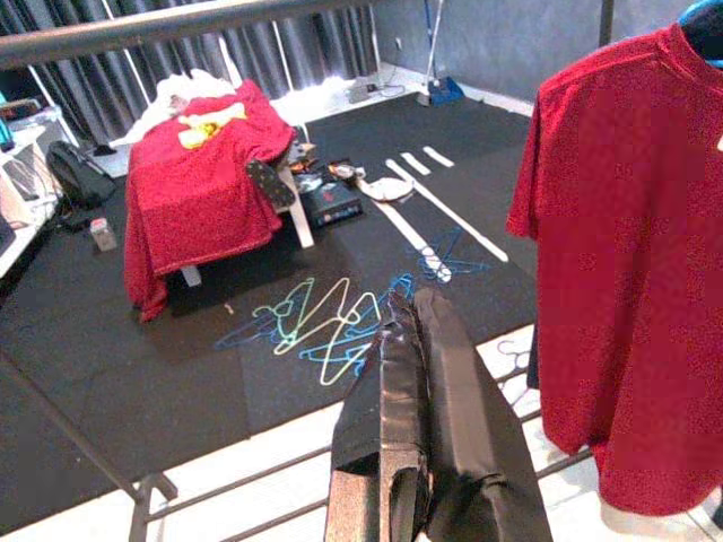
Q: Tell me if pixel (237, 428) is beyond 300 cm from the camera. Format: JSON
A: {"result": false}
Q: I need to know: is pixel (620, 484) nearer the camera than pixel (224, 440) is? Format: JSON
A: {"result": true}
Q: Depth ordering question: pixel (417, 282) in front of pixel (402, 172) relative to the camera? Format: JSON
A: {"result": true}
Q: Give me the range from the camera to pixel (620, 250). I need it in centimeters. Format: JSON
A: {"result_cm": 56.4}
